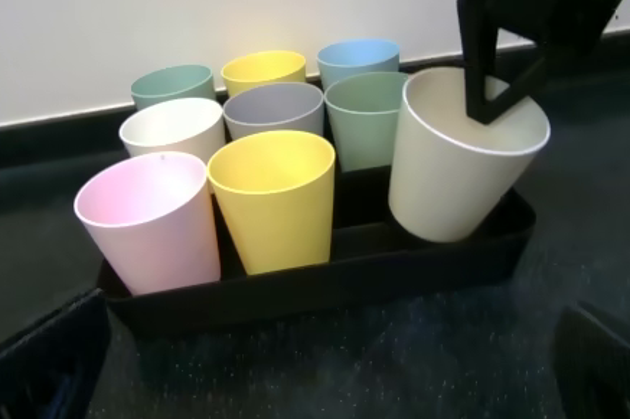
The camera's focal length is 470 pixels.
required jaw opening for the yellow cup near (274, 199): 6.6 cm
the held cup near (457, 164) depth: 23.5 cm
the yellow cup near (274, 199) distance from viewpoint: 25.1 cm
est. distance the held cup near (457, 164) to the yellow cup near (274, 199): 9.6 cm
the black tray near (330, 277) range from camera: 27.5 cm
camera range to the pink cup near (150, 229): 24.7 cm
